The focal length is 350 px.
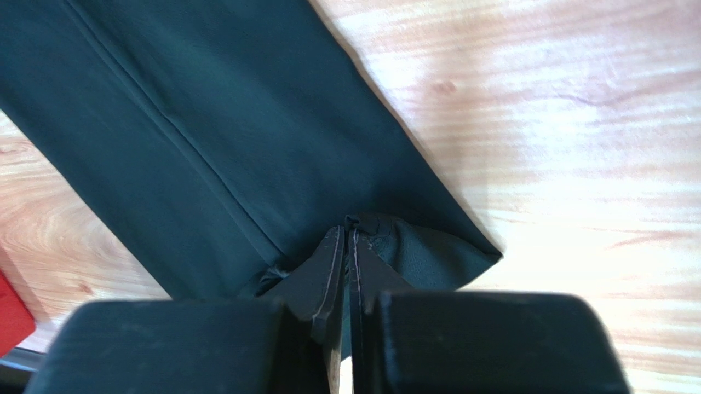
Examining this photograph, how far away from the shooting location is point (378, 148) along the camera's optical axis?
0.18 m

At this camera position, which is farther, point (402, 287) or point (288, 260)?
point (288, 260)

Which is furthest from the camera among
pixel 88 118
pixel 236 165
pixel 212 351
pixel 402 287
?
pixel 88 118

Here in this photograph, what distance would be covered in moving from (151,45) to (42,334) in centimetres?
41.9

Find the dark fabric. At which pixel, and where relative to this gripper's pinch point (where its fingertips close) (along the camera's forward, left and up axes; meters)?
(206, 123), offset (0.055, 0.080, 0.059)

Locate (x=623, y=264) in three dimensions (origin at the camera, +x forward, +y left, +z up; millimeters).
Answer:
(164, -130, -32)

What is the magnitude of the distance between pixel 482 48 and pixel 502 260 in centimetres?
10.5

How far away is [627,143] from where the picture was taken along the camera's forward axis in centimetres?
14.2

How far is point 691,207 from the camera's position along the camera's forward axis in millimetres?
145

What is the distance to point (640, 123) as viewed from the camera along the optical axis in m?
0.14

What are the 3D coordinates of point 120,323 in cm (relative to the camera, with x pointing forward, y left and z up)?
(3.3, 2.1, -1.2)

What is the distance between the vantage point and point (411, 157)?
0.567 ft

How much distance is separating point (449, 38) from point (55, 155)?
28.1 cm

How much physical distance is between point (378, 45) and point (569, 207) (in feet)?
0.38

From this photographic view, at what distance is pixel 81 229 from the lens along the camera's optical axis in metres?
0.30

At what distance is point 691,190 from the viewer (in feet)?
0.47

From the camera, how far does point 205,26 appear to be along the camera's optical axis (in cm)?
17.9
